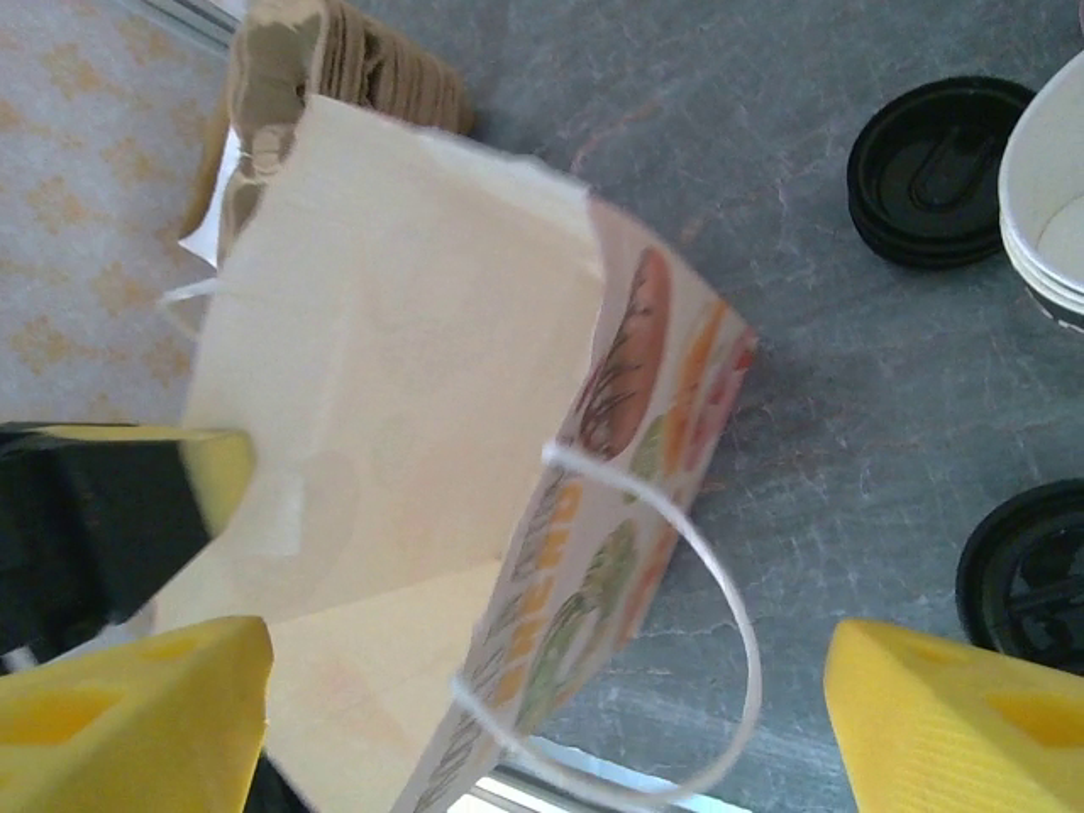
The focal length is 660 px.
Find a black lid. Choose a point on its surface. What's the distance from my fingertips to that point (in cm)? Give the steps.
Where the fingertips would meet: at (551, 650), depth ~ 9.3 cm
Black lid: at (923, 165), depth ~ 33.7 cm
Forward = object depth - fingertip depth = 33.7 - 9.3 = 24.4 cm
Right of the fingertips ~ 19.2 cm
Down from the fingertips ~ -15.6 cm
Total distance = sqrt(forward**2 + right**2 + down**2) = sqrt(24.4**2 + 19.2**2 + (-15.6)**2) = 34.7 cm
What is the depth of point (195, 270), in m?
0.785
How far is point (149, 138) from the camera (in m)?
0.741
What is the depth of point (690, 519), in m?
0.423
